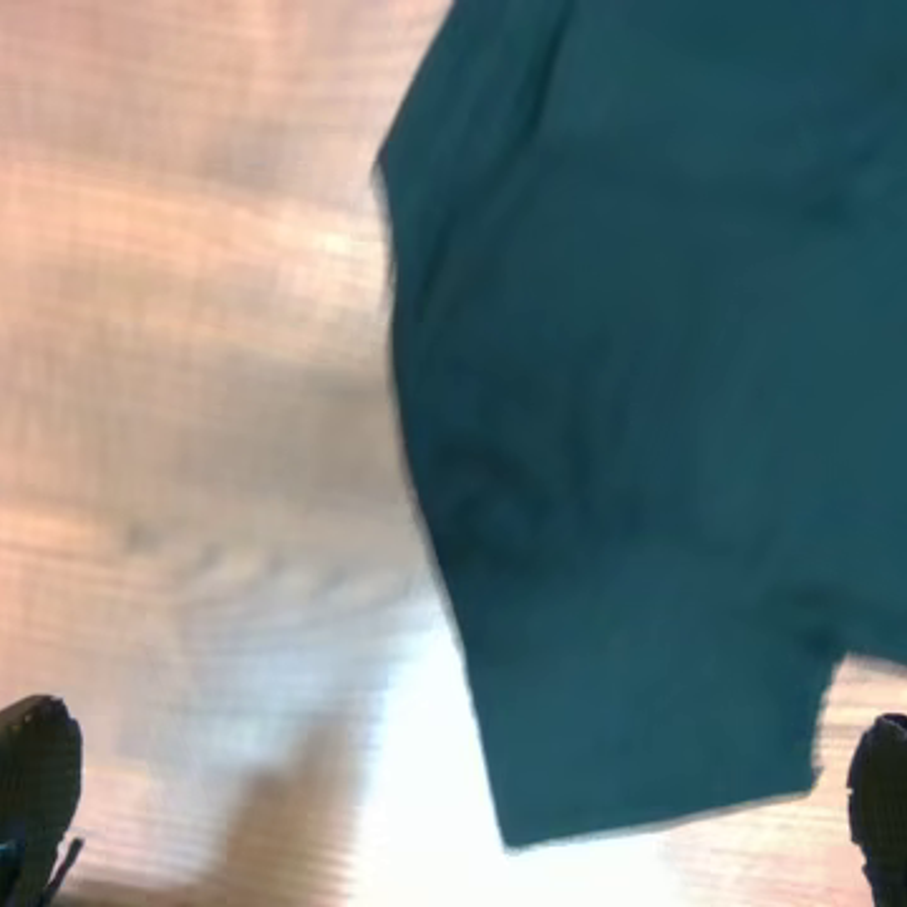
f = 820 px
The garment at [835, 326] lies roughly 33.3 centimetres from the fingertips.
